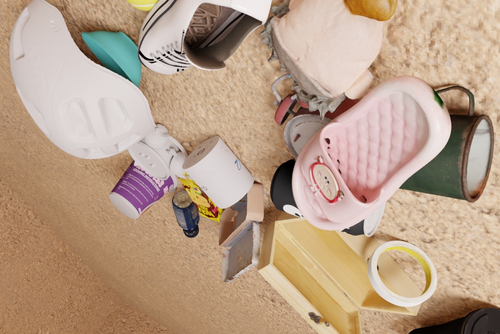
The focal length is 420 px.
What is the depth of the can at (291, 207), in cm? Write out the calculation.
Edges: (272, 178), (376, 229)
True span parallel to the image plane: about 16.5 cm
Span in pixels = sqrt((376 - 272)^2 + (229 - 178)^2) = 116 px
Distance = focal length * true span / span in pixels = 420 * 16.5 / 116 = 59.7 cm
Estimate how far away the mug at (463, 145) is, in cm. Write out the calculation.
Edges: (467, 88), (427, 193)
True span parallel to the image plane: about 11.4 cm
Span in pixels = sqrt((467 - 427)^2 + (193 - 88)^2) = 112 px
Distance = focal length * true span / span in pixels = 420 * 11.4 / 112 = 42.8 cm
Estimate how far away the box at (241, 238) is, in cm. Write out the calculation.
Edges: (254, 183), (249, 269)
True span parallel to the image plane: about 16.7 cm
Span in pixels = sqrt((254 - 249)^2 + (269 - 183)^2) = 86 px
Distance = focal length * true span / span in pixels = 420 * 16.7 / 86 = 81.6 cm
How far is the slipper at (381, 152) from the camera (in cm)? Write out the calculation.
Edges: (298, 210), (437, 94)
True span parallel to the image plane: about 18.5 cm
Span in pixels = sqrt((437 - 298)^2 + (210 - 94)^2) = 181 px
Distance = focal length * true span / span in pixels = 420 * 18.5 / 181 = 42.9 cm
